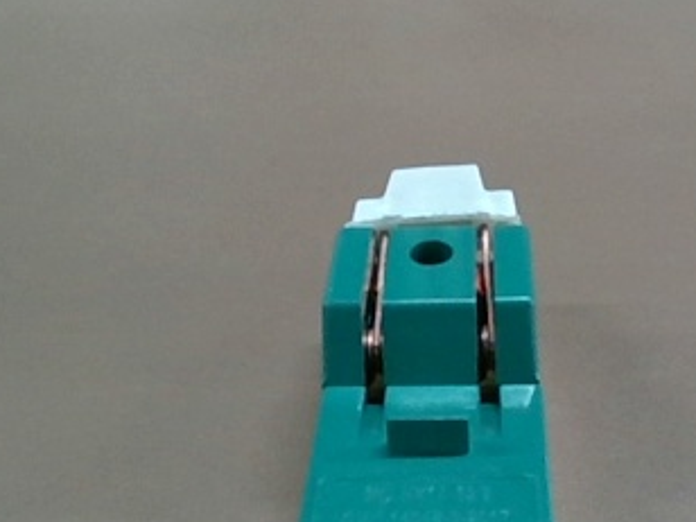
Operator: Check if the point at [25, 242] is closer to camera than the point at [500, 396]. Reply YES or NO.
Robot: NO
Operator: Which would the camera see as farther away: the point at [518, 292] or the point at [611, 186]?
Robot: I think the point at [611, 186].
Operator: The point at [25, 242] is how far from the point at [611, 186]?
Robot: Around 183 mm.
